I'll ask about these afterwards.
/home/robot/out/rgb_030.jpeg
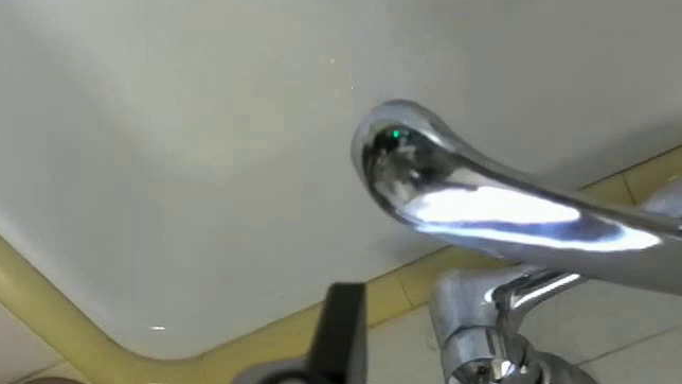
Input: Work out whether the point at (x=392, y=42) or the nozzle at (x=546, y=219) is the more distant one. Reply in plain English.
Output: The point at (x=392, y=42).
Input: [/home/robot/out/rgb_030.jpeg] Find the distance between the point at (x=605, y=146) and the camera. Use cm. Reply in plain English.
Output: 46.4 cm.
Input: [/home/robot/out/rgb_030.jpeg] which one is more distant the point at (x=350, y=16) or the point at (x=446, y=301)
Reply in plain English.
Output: Farther: the point at (x=350, y=16)
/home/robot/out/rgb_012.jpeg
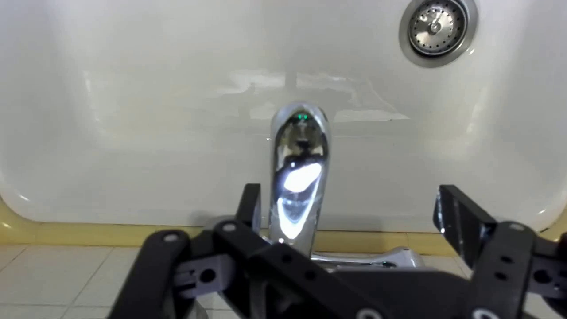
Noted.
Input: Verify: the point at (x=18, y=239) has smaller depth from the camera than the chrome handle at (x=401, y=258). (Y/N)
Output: N
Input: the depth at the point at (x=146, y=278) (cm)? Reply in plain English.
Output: Close to 8.9 cm.
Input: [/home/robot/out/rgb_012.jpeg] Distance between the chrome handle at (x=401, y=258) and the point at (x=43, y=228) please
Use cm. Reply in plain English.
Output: About 43.9 cm apart.
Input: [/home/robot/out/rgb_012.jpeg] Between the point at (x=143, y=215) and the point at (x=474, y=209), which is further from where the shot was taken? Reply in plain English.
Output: My answer is the point at (x=143, y=215).
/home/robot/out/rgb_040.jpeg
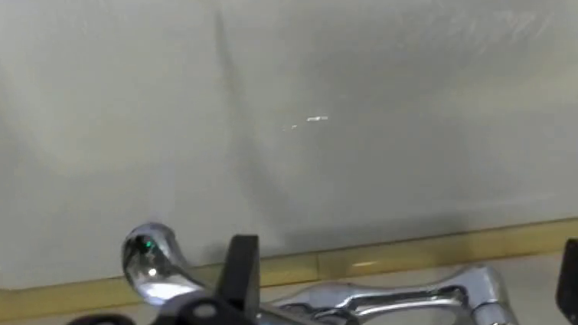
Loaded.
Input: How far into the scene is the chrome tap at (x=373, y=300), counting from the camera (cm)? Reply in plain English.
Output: Approximately 37.1 cm.
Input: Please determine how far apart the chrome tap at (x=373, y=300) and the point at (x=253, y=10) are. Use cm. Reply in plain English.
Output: approx 33.6 cm
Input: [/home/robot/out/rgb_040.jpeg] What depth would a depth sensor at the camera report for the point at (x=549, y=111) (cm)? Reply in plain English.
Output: The camera is 60.6 cm from the point at (x=549, y=111).
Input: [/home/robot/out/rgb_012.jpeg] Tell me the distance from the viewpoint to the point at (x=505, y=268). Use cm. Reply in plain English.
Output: Around 8.7 cm.
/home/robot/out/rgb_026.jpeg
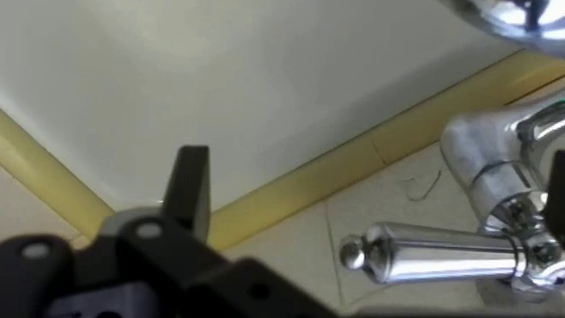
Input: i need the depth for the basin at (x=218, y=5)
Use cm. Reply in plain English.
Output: About 53.9 cm from the camera.
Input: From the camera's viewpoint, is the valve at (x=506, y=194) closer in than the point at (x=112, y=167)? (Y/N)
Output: Y
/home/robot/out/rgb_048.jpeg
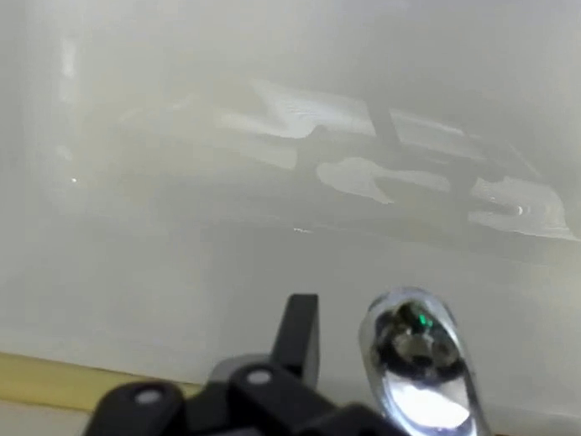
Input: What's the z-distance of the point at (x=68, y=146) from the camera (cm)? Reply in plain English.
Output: 52.8 cm, roughly.
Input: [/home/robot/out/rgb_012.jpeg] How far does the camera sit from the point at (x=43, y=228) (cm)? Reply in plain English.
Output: That's 42.3 cm.
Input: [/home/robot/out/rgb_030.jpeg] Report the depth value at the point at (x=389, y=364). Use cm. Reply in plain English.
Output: Roughly 46.5 cm from the viewpoint.
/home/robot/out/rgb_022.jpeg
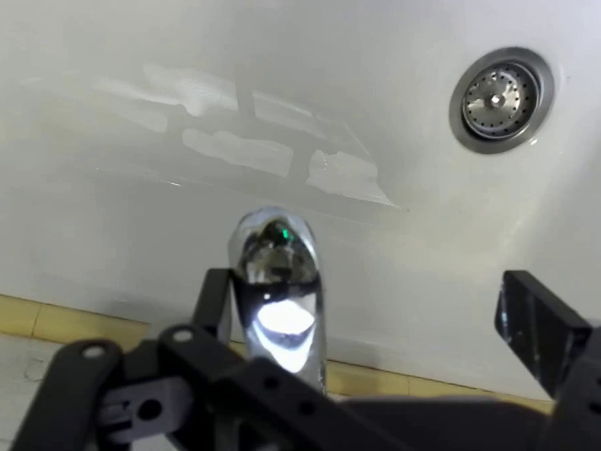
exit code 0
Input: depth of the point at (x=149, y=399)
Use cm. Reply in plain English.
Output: That's 11.1 cm.
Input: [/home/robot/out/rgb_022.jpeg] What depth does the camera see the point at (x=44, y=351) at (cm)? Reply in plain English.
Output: I'd estimate 36.7 cm.
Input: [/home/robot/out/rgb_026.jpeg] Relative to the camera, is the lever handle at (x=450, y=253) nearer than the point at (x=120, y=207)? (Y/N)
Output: Y
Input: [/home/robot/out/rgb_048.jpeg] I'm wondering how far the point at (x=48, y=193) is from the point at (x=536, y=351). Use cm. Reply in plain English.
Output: Estimated: 42.4 cm.
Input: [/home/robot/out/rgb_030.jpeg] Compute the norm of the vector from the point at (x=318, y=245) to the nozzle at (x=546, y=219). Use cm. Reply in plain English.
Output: Close to 31.9 cm.
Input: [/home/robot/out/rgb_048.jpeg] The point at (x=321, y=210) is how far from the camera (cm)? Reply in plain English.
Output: It's 54.2 cm away.
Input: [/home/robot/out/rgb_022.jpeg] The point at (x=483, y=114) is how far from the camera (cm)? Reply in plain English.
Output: It's roughly 53.7 cm from the lens.
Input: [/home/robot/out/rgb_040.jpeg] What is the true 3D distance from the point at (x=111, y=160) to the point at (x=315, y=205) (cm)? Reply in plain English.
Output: Estimated: 25.4 cm.
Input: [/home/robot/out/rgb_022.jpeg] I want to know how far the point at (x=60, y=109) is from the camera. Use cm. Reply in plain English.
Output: I'd estimate 46.6 cm.
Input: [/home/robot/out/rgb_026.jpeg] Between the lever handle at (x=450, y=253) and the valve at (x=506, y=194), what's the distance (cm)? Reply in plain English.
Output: About 3.7 cm.
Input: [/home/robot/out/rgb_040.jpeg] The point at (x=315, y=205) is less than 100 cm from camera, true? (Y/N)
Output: Y
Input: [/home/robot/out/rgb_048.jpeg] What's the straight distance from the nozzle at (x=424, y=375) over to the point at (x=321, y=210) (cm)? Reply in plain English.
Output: Somewhere around 38.7 cm.
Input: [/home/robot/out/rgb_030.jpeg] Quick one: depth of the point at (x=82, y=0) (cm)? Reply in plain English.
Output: About 56.5 cm from the camera.
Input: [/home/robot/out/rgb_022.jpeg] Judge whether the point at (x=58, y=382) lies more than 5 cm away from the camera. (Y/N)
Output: Y
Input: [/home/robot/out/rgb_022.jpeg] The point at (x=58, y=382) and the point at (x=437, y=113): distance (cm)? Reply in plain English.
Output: I'd say 49.8 cm.
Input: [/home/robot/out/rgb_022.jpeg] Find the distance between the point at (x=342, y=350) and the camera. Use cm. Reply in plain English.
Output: The depth is 46.4 cm.
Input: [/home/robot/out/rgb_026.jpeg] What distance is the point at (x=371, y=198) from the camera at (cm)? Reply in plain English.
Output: 43.1 cm.
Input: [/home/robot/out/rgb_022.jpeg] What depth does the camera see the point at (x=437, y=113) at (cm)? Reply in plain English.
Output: Maybe 52.9 cm.
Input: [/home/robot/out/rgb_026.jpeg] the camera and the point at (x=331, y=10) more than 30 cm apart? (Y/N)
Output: Y
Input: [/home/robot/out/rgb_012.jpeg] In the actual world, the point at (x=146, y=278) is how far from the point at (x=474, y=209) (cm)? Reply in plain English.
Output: 12.1 cm or so.
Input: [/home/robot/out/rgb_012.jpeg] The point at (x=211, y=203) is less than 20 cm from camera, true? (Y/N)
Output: N
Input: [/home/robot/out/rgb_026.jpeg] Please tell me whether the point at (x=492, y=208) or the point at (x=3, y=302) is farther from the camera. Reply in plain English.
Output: The point at (x=492, y=208).
